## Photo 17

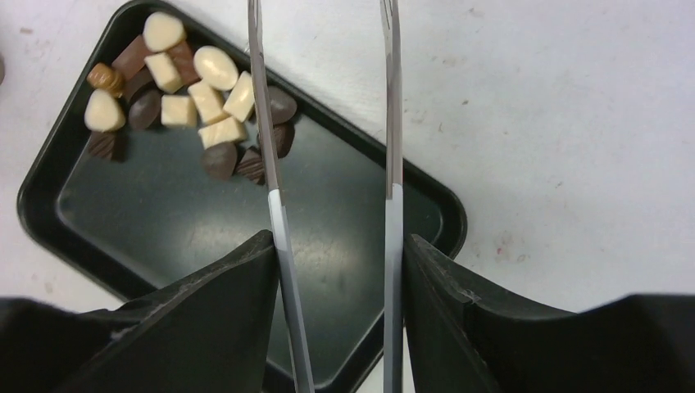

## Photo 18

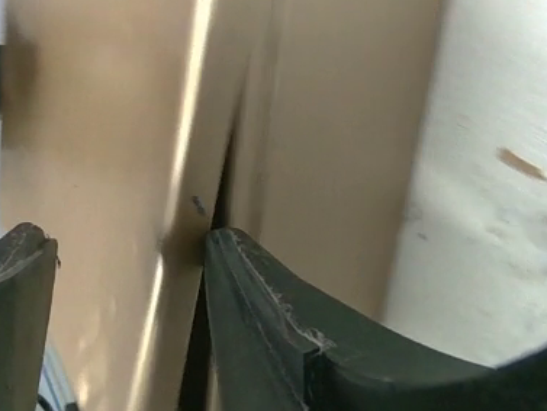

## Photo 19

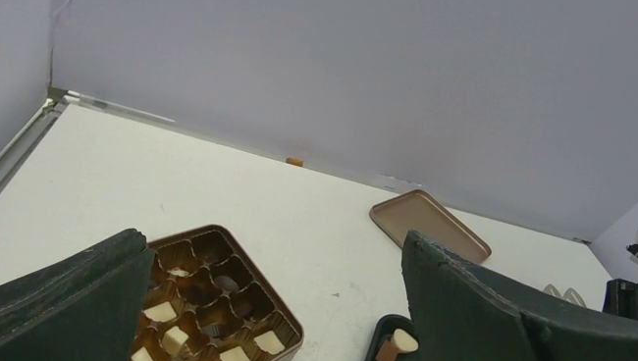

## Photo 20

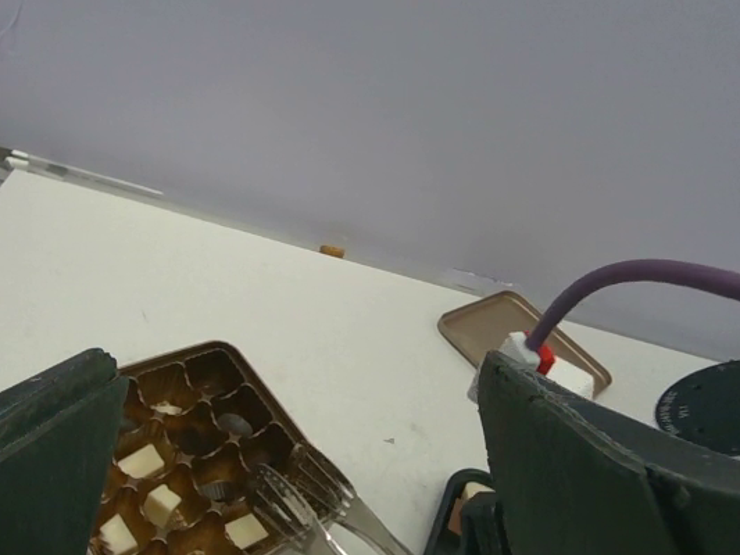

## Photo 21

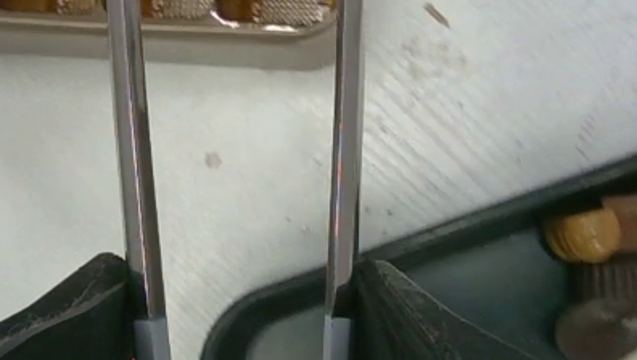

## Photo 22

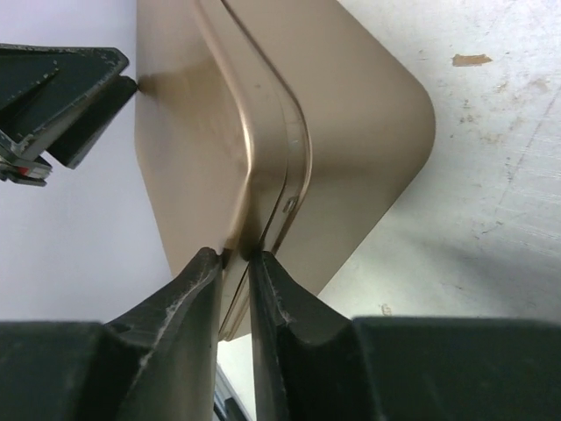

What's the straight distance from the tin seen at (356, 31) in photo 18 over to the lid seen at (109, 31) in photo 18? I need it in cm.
6.4
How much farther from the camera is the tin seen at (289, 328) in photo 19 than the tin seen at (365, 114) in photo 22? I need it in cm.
33.0
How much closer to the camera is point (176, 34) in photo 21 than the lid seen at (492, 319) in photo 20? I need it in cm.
57.5
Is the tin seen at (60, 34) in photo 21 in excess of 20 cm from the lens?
Yep
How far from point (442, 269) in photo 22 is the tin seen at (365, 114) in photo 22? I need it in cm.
6.7
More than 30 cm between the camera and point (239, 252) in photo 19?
Yep
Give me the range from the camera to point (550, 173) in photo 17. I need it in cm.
29.9
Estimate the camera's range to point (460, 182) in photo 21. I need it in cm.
29.0
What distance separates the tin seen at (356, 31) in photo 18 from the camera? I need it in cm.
15.0
